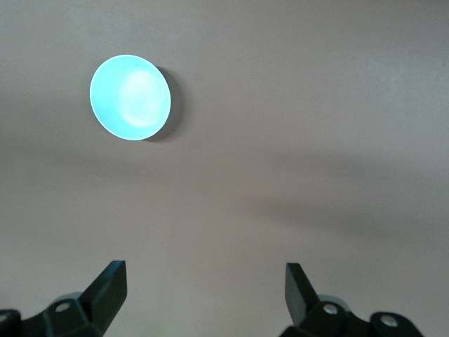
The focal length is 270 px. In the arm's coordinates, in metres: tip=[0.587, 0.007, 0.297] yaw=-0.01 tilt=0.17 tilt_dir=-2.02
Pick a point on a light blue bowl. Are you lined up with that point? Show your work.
Light blue bowl: pixel (130, 91)
Going straight down, the gripper lands at: (230, 158)
Gap right in the image ≈ -0.157 m
Gap up in the image ≈ 0.108 m
Image right, in the arm's axes = (cos(yaw), sin(yaw)) = (cos(-0.01), sin(-0.01)) = (1.000, -0.010)
Image up, in the arm's axes = (-sin(yaw), cos(yaw)) = (0.010, 1.000)
Move = gap right × image right + gap up × image up = -0.157 × (1.000, -0.010) + 0.108 × (0.010, 1.000) = (-0.156, 0.110) m
Goal = tip + move = (0.587, 0.007) + (-0.156, 0.110) = (0.431, 0.117) m
Distance to move = √((-0.156)² + 0.110²) = 0.191 m
Lined up (within 0.02 m)? 0.191 ≥ 0.02, so no
